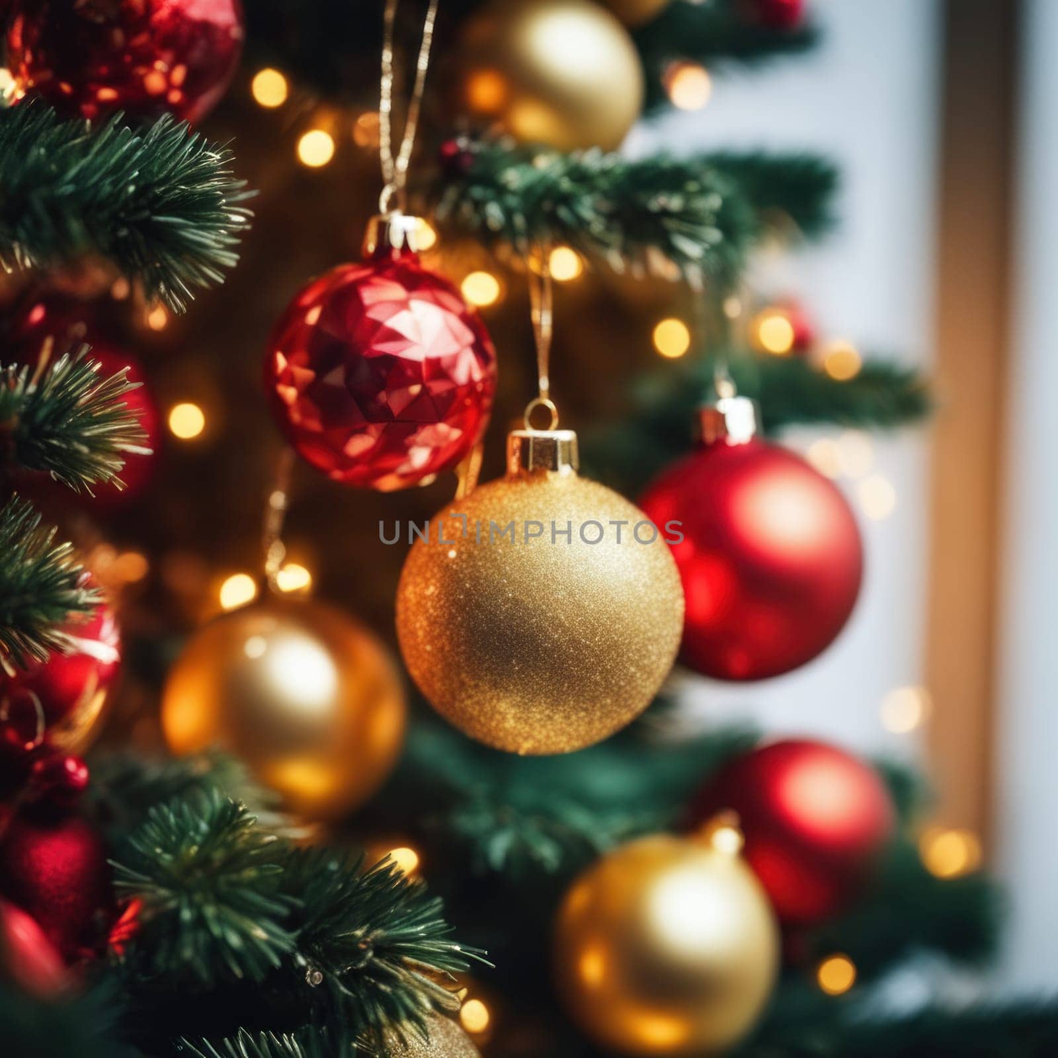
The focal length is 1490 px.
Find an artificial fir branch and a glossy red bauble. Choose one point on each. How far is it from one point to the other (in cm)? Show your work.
Artificial fir branch: at (606, 209), depth ≈ 39.5 cm
Glossy red bauble: at (381, 373), depth ≈ 36.7 cm
Offset across the image ≈ 7.3 cm
Depth offset = 39.5 - 36.7 = 2.8 cm
Straight-line distance = √(offset across the image² + depth offset²) = √(7.3² + 2.8²) = 7.8 cm
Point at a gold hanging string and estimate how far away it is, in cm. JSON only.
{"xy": [542, 332], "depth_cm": 40.0}
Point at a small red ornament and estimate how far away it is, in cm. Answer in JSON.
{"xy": [756, 550], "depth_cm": 40.8}
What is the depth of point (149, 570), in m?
0.523
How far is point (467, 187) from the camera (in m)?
0.394
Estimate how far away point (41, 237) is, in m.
0.322
